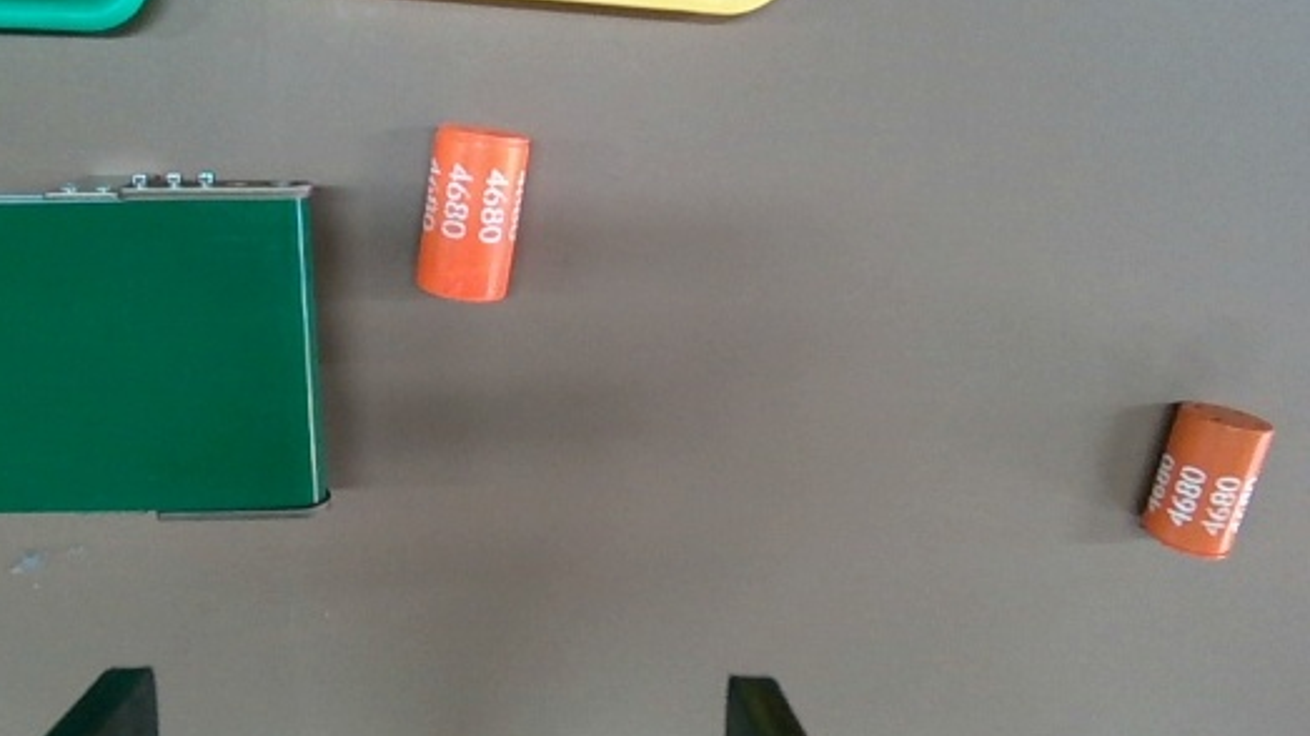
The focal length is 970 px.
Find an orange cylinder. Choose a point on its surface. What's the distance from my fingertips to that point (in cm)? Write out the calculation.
Where the fingertips would meet: pixel (451, 700), depth: about 16.4 cm
Orange cylinder: pixel (1218, 444), depth: about 52.9 cm
Forward = object depth - fingertip depth = 52.9 - 16.4 = 36.5 cm
Right of the fingertips: about 39.9 cm
Down from the fingertips: about -0.6 cm
Straight-line distance = sqrt(forward^2 + right^2 + down^2) = sqrt(36.5^2 + 39.9^2 + (-0.6)^2) = 54.1 cm
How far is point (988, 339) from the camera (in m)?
0.541
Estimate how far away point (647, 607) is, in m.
0.580
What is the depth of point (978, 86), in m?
0.498
